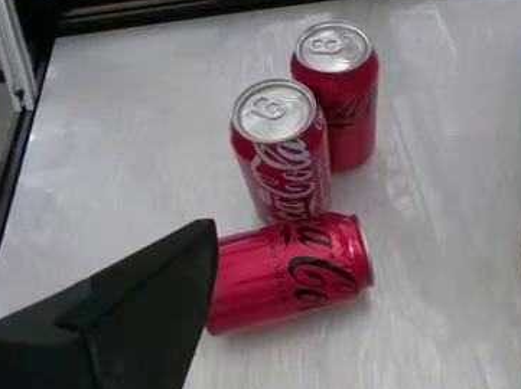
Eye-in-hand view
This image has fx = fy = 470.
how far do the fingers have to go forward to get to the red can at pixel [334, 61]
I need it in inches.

About 9.1 inches along the axis.

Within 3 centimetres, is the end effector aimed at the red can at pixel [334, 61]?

Yes.

